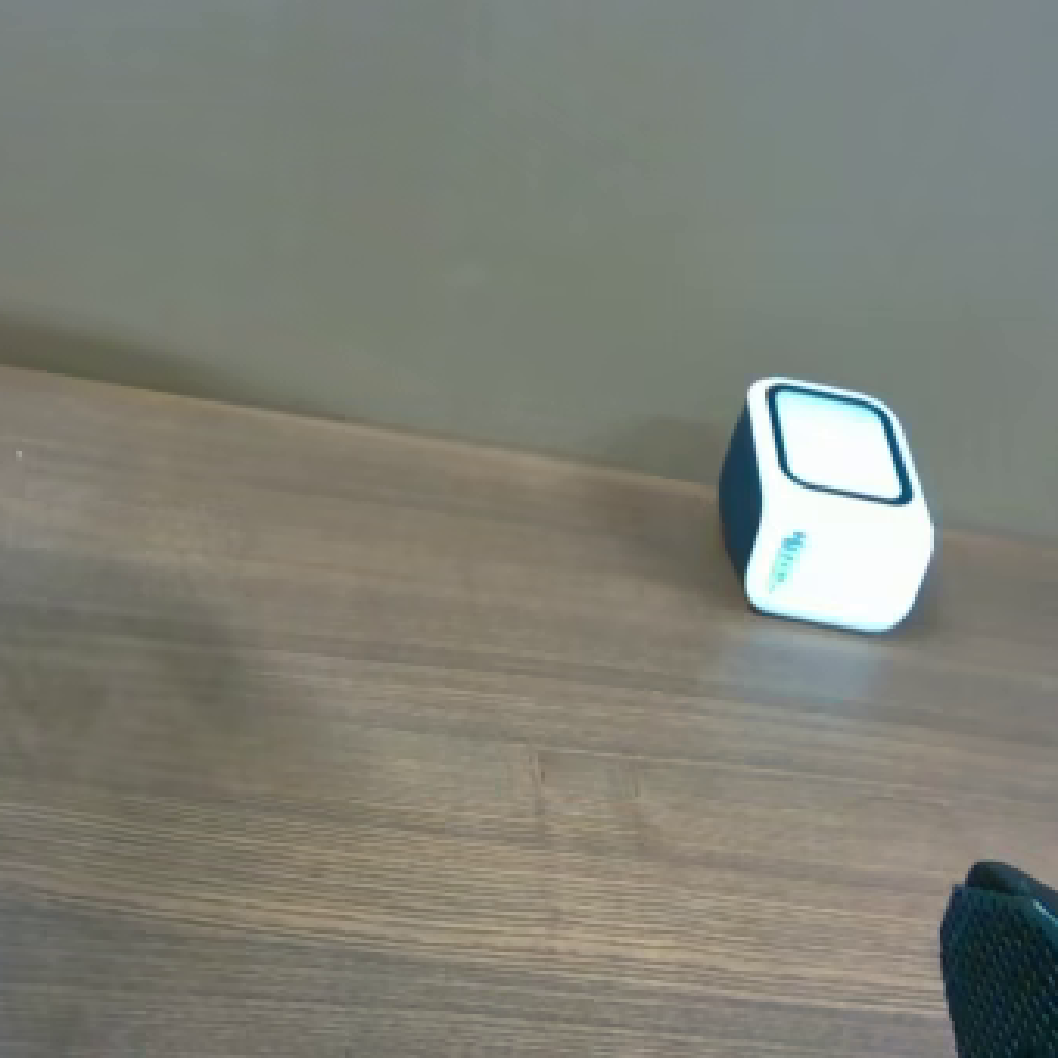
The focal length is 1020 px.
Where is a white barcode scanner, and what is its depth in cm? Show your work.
Location: (829, 533)
Edge pixels: (719, 484), (933, 527)
Size in pixels = √((933 − 719)² + (527 − 484)²) = 218 px
Actual size ≈ 11.4 cm
Depth = focal length × actual size / size in pixels = 1020 × 11.4 / 218 = 53.3 cm
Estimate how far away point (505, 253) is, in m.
0.575
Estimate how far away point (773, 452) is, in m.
0.518
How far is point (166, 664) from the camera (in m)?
0.392
